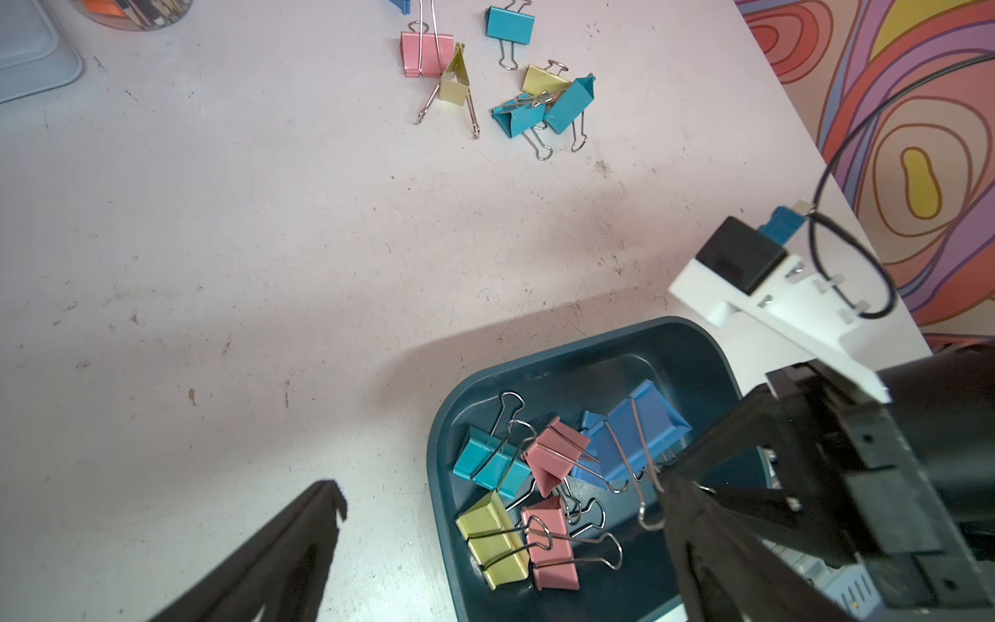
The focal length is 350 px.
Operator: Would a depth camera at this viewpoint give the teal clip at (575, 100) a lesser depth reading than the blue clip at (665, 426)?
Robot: No.
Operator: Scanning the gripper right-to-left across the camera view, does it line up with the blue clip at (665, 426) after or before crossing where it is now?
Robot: Before.
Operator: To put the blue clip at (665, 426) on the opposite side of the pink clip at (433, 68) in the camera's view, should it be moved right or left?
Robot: Left.
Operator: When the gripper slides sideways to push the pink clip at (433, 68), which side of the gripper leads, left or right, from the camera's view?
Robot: Left.
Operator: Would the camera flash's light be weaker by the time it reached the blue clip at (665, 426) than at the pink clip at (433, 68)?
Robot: No.
